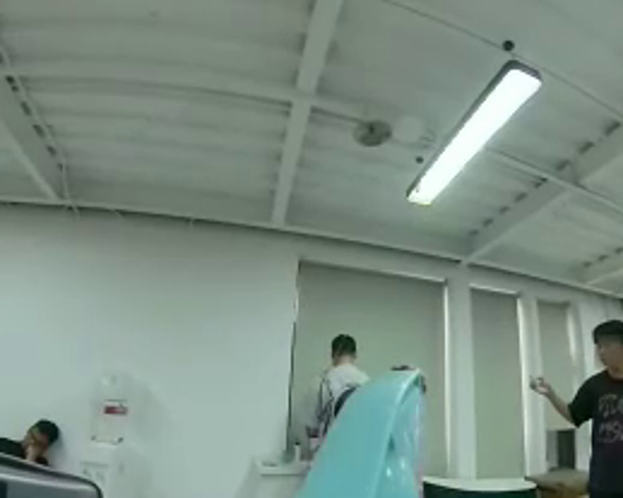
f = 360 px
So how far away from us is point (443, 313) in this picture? I'd estimate 330 cm.
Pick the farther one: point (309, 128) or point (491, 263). Farther: point (491, 263)
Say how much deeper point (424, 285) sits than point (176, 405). Point (424, 285) is farther by 90 cm.
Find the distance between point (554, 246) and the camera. Roughly 313 cm from the viewpoint.
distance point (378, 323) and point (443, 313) Around 70 cm, point to point.
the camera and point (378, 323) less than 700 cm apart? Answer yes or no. Yes.
